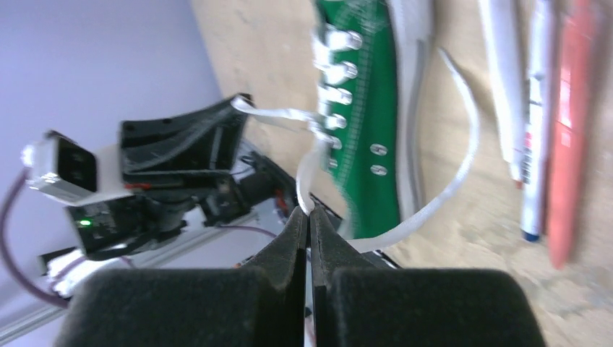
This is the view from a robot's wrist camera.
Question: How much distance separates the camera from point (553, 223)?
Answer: 6.4 inches

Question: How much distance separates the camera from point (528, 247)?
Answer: 7.7 inches

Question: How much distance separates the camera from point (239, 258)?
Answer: 36.5 inches

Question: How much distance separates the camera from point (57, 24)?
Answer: 23.3 inches

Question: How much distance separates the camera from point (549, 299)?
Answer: 7.8 inches

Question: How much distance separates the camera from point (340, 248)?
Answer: 3.6 inches

